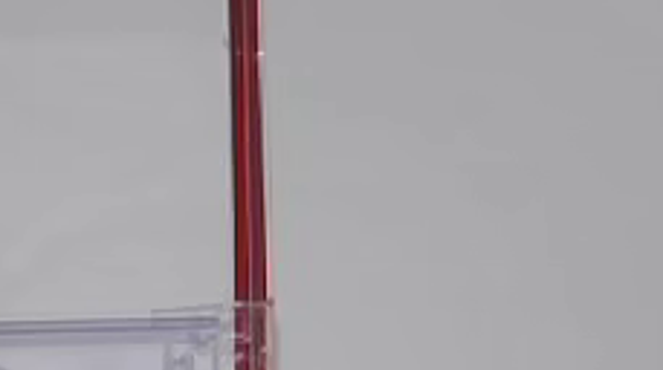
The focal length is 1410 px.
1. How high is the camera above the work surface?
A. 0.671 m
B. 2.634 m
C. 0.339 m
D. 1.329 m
C
